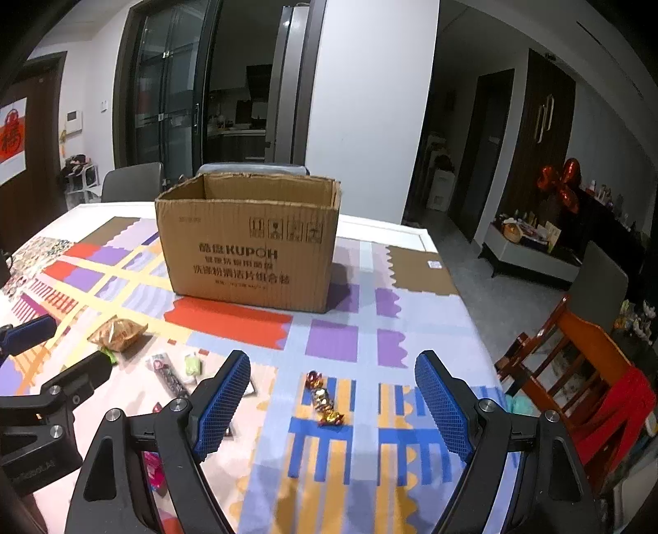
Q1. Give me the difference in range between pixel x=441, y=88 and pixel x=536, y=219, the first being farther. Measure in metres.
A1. 0.9 metres

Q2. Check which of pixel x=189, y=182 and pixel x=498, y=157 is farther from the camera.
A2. pixel x=498, y=157

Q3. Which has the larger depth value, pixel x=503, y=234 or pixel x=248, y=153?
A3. pixel x=248, y=153

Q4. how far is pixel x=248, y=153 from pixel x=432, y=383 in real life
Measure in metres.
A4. 3.7 metres

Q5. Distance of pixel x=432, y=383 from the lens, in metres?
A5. 0.1 metres

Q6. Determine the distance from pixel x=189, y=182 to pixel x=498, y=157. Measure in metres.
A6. 2.8 metres

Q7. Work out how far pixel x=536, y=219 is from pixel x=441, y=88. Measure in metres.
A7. 2.5 metres

